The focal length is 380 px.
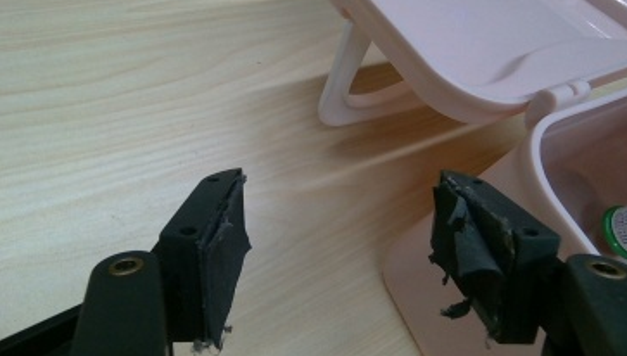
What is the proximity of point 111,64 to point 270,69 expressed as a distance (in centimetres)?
10.4

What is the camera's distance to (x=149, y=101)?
235mm

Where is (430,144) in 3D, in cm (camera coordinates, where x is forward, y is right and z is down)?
(28.0, 8.7, -2.5)

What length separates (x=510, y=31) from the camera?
216 millimetres

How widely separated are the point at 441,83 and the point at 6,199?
0.700 ft

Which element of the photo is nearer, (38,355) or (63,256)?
(38,355)

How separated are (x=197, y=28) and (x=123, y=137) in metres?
0.104

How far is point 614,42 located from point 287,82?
19.5 centimetres

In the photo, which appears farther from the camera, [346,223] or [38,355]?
[346,223]

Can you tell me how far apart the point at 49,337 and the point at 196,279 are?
25 millimetres

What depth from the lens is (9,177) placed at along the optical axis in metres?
0.193

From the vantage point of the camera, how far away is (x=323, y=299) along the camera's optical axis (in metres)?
0.206

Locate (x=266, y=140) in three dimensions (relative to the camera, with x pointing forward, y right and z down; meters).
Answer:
(0.243, -0.030, -0.024)

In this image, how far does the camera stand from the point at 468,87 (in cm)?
13.2

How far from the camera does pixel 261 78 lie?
0.266 m

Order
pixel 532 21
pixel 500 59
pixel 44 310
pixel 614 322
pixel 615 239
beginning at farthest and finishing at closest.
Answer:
1. pixel 615 239
2. pixel 532 21
3. pixel 500 59
4. pixel 44 310
5. pixel 614 322

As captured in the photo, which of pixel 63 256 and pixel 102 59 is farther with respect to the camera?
pixel 102 59

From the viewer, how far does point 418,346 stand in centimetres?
20.8

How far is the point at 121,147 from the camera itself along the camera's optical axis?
0.708ft

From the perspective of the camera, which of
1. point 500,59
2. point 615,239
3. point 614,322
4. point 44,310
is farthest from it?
point 615,239

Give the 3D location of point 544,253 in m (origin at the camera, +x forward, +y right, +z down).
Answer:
(0.070, 0.043, 0.014)

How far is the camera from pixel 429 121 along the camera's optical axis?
0.952 feet

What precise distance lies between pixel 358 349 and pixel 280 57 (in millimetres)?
204
